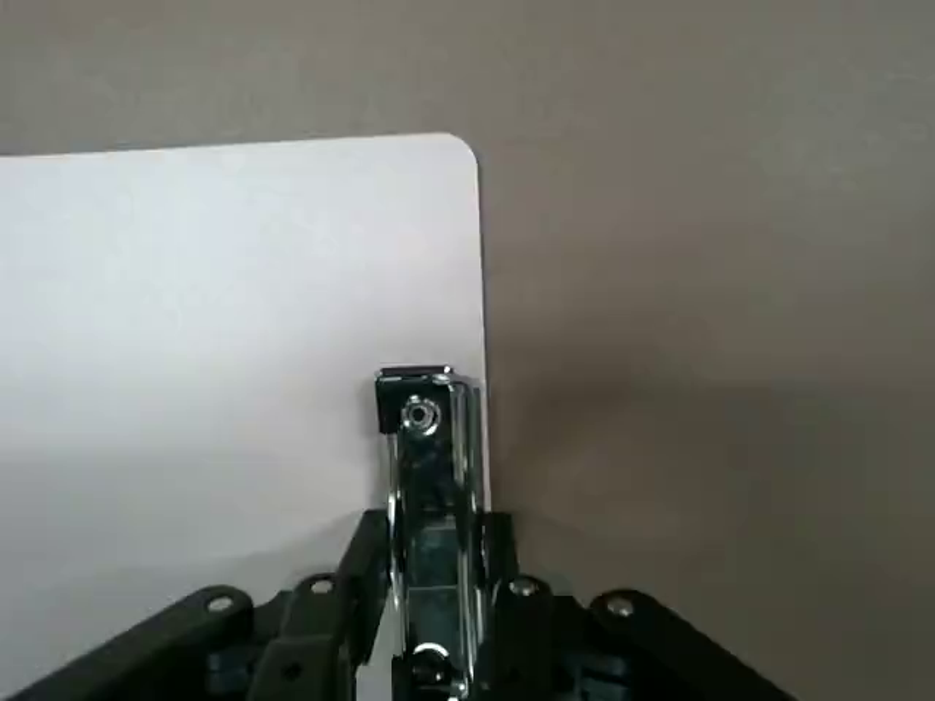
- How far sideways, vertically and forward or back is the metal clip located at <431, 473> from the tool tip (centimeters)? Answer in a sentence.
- It's 0.1 centimetres left, 2.3 centimetres up and 1.1 centimetres back.
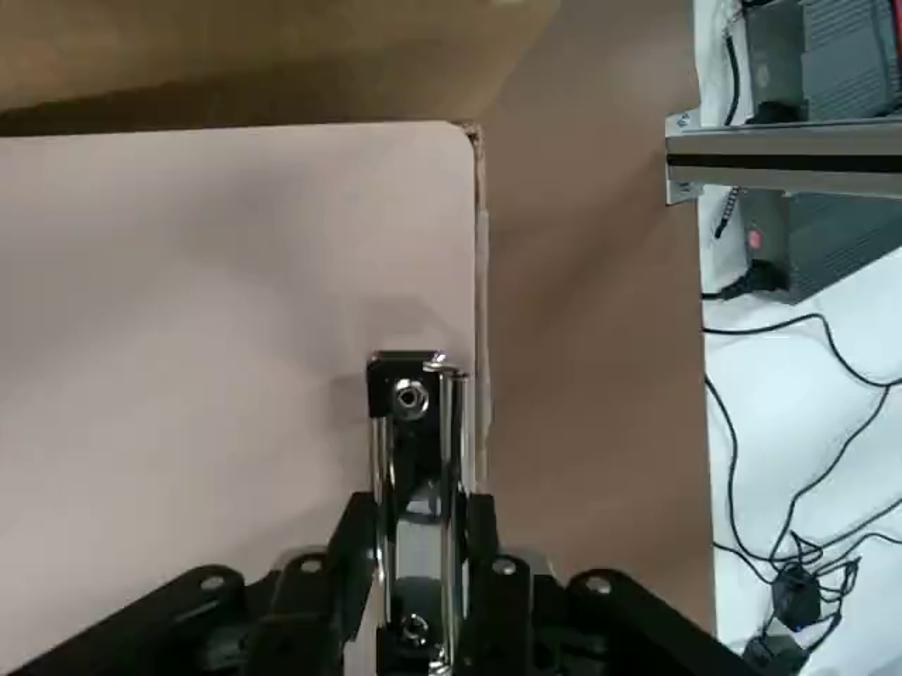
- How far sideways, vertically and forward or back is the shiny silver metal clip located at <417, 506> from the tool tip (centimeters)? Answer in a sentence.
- It's 0.1 centimetres left, 1.0 centimetres up and 1.1 centimetres back.
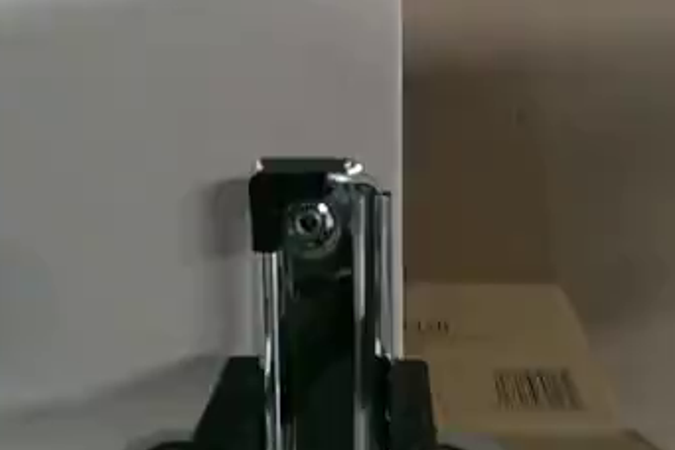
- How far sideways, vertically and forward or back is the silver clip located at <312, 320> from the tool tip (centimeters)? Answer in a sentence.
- It's 0.2 centimetres left, 2.0 centimetres up and 0.9 centimetres back.
